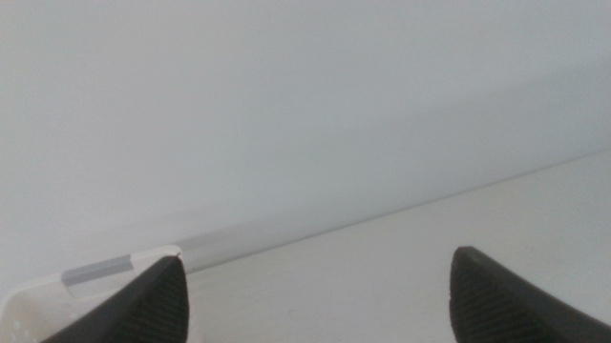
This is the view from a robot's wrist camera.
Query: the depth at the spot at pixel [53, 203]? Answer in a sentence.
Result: The camera is separated from the spot at pixel [53, 203] by 54cm.
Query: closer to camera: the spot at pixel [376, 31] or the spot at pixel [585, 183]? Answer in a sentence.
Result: The nearer to the camera, of the spot at pixel [376, 31] and the spot at pixel [585, 183], is the spot at pixel [376, 31].
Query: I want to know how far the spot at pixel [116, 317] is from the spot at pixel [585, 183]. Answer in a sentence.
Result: Measured point to point, the spot at pixel [116, 317] and the spot at pixel [585, 183] are 78cm apart.
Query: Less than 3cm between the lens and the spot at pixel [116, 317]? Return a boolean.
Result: false
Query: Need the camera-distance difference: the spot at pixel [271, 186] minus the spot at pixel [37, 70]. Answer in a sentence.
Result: Seen from the camera, the spot at pixel [271, 186] lies further off than the spot at pixel [37, 70] by about 17cm.
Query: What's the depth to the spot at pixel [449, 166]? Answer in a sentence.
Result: From the look of it, the spot at pixel [449, 166] is 69cm from the camera.
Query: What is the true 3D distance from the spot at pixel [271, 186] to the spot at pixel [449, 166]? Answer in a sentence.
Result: distance from the spot at pixel [271, 186] to the spot at pixel [449, 166] is roughly 29cm
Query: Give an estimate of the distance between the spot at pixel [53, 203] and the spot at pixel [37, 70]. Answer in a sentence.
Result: The spot at pixel [53, 203] and the spot at pixel [37, 70] sit about 18cm from each other.
